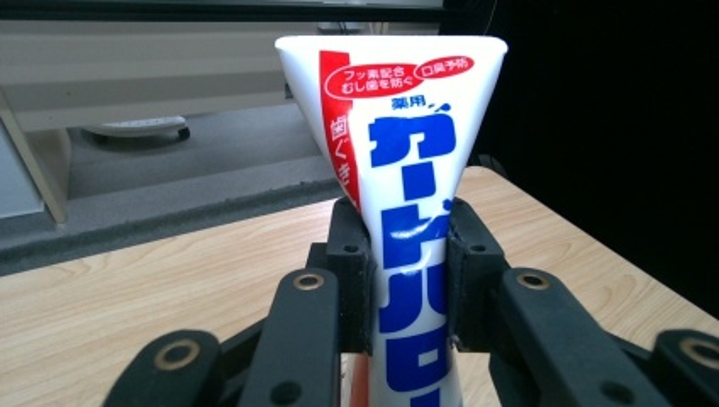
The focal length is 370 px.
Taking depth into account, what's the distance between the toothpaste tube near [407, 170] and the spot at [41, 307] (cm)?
About 34 centimeters, straight-line.

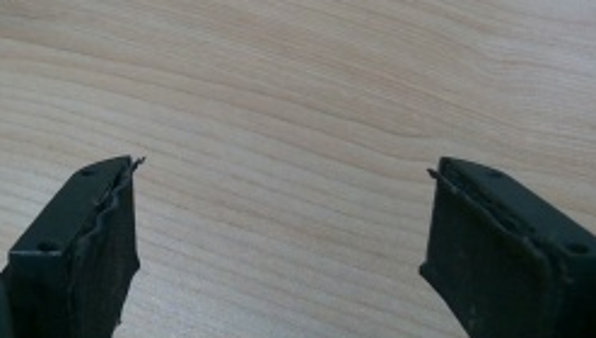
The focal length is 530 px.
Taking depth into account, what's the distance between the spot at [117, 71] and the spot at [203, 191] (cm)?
About 6 centimeters, straight-line.

